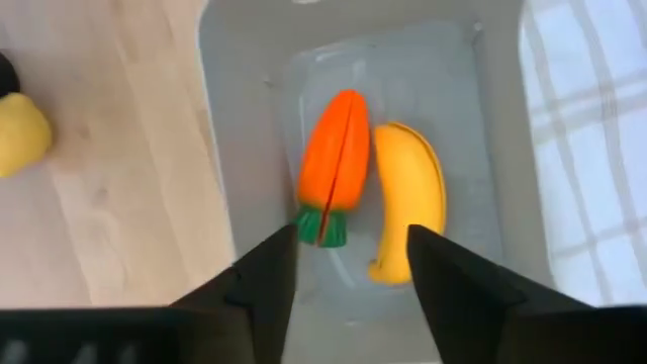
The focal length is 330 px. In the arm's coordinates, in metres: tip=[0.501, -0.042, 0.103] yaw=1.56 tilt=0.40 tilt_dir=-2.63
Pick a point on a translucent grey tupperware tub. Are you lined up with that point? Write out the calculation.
Translucent grey tupperware tub: pixel (227, 131)
Spot straight below the gripper: (374, 214)
Error right in the picture ≈ -0.067 m
Error up in the picture ≈ 0.044 m
Picture right, in the arm's axes = (cos(yaw), sin(yaw)) = (cos(1.56), sin(1.56)) = (0.011, 1.000)
Picture up, in the arm's axes = (-sin(yaw), cos(yaw)) = (-1.000, 0.011)
Move = error right · picture right + error up · picture up = -0.067 · (0.011, 1.000) + 0.044 · (-1.000, 0.011) = (-0.045, -0.067) m
Goal = tip + move = (0.501, -0.042) + (-0.045, -0.067) = (0.456, -0.109) m
Length of the move = √((-0.045)² + (-0.067)²) = 0.081 m
Lined up (within 0.02 m)? 0.081 ≥ 0.02, so no
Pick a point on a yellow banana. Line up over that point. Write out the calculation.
Yellow banana: pixel (410, 197)
Spot straight below the gripper: (374, 214)
Error right in the picture ≈ 0.021 m
Error up in the picture ≈ 0.012 m
Picture right, in the arm's axes = (cos(yaw), sin(yaw)) = (cos(1.56), sin(1.56)) = (0.011, 1.000)
Picture up, in the arm's axes = (-sin(yaw), cos(yaw)) = (-1.000, 0.011)
Move = error right · picture right + error up · picture up = 0.021 · (0.011, 1.000) + 0.012 · (-1.000, 0.011) = (-0.012, 0.021) m
Goal = tip + move = (0.501, -0.042) + (-0.012, 0.021) = (0.489, -0.021) m
Length of the move = √((-0.012)² + 0.021²) = 0.024 m
Lined up before moving (within 0.02 m)? 0.024 ≥ 0.02, so no
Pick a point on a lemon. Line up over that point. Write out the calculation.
Lemon: pixel (20, 131)
Spot straight below the gripper: (374, 214)
Error right in the picture ≈ -0.246 m
Error up in the picture ≈ 0.055 m
Picture right, in the arm's axes = (cos(yaw), sin(yaw)) = (cos(1.56), sin(1.56)) = (0.011, 1.000)
Picture up, in the arm's axes = (-sin(yaw), cos(yaw)) = (-1.000, 0.011)
Move = error right · picture right + error up · picture up = -0.246 · (0.011, 1.000) + 0.055 · (-1.000, 0.011) = (-0.058, -0.245) m
Goal = tip + move = (0.501, -0.042) + (-0.058, -0.245) = (0.443, -0.287) m
Length of the move = √((-0.058)² + (-0.245)²) = 0.252 m
Lined up before moving (within 0.02 m)? 0.252 ≥ 0.02, so no
